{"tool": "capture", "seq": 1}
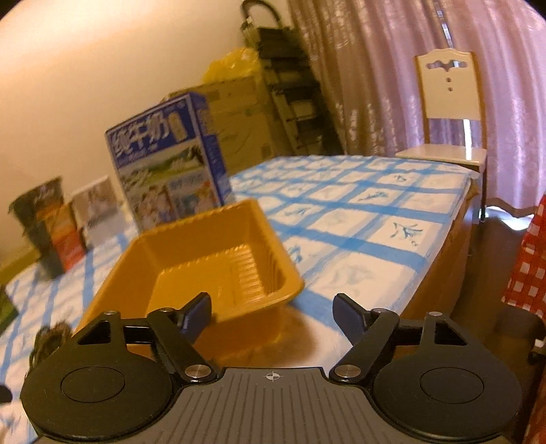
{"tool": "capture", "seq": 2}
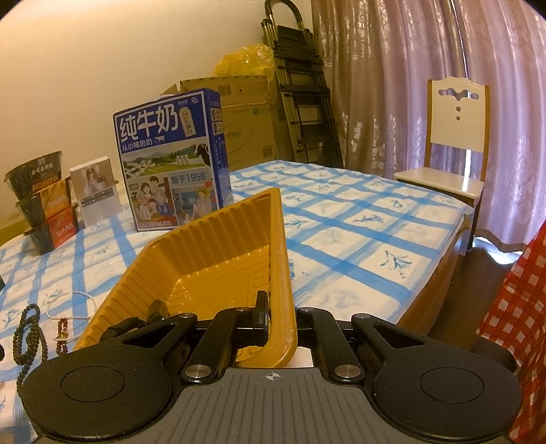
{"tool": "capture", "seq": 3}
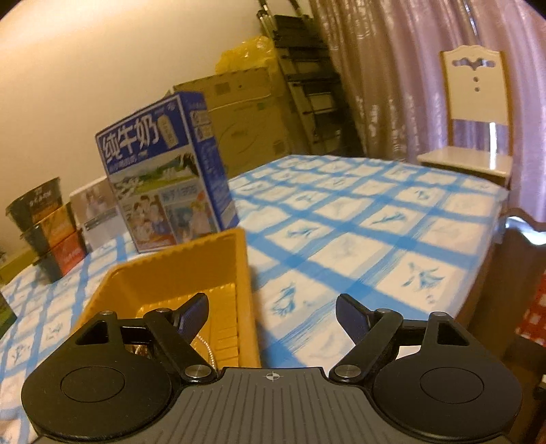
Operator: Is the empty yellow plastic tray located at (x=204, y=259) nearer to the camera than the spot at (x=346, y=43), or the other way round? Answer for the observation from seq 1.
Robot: The empty yellow plastic tray located at (x=204, y=259), I think.
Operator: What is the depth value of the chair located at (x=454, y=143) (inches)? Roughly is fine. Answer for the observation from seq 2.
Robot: I'd estimate 41 inches.
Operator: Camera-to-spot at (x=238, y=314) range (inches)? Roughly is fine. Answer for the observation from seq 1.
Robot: Roughly 7 inches from the viewpoint.
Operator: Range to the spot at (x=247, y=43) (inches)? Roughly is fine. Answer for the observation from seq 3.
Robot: About 44 inches.
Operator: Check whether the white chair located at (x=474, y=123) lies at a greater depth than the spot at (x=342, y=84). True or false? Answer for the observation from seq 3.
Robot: false
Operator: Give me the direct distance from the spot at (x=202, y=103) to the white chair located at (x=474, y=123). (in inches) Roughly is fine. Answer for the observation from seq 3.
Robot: About 52 inches.
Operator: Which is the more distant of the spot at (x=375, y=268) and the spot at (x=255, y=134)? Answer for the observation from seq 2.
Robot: I'd go with the spot at (x=255, y=134).
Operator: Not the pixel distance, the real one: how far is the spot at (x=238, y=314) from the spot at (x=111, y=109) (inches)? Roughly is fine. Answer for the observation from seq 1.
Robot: Estimated: 56 inches.
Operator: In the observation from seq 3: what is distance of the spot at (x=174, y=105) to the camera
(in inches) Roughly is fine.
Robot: Its depth is about 14 inches.
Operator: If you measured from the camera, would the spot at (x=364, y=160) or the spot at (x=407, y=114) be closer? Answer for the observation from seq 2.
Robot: It's the spot at (x=407, y=114).
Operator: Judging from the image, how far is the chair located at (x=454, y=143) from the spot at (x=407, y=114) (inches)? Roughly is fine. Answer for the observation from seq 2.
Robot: Looks like 15 inches.
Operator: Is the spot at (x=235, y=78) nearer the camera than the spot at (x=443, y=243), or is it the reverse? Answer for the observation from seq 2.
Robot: Closer: the spot at (x=443, y=243)
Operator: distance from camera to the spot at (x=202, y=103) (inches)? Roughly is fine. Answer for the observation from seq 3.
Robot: 16 inches.
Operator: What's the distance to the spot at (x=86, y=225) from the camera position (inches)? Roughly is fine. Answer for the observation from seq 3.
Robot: It's about 24 inches away.
